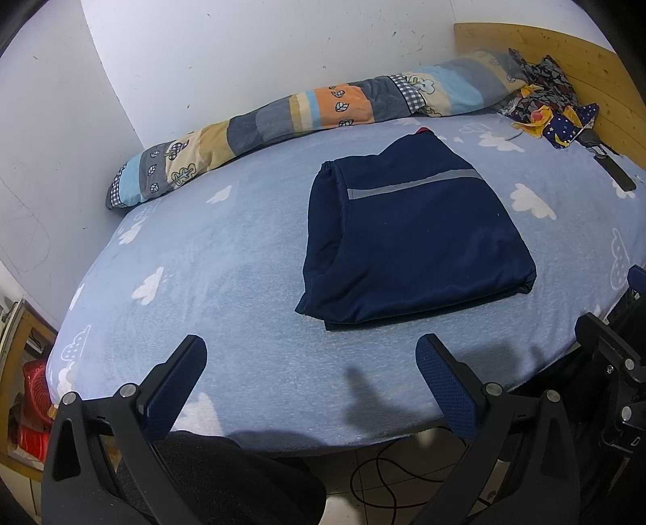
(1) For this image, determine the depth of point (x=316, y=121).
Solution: roughly 64.0 cm
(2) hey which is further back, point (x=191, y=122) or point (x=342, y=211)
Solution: point (x=191, y=122)
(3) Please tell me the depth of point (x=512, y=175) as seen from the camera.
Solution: roughly 33.0 cm
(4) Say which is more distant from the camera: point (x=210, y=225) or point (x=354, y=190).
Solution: point (x=210, y=225)
